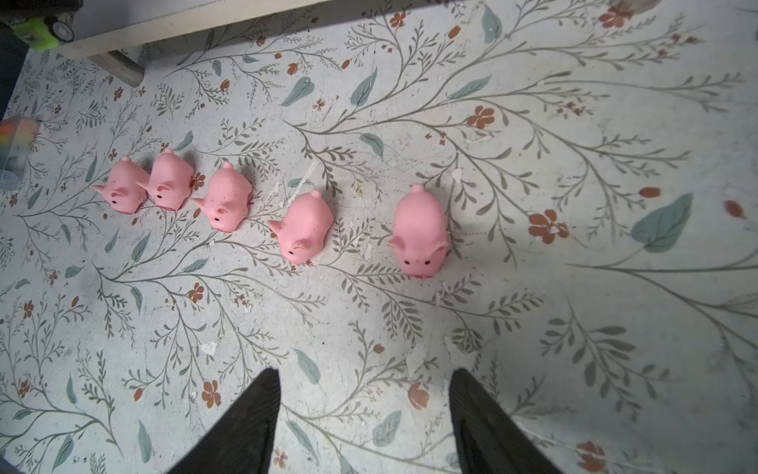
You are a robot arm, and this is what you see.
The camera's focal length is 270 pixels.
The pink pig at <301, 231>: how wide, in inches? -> 1.5 inches
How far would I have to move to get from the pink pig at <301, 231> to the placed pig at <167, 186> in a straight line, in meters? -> 0.143 meters
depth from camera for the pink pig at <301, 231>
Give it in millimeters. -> 172 millimeters
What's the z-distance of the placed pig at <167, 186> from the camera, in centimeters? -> 22.6 centimeters
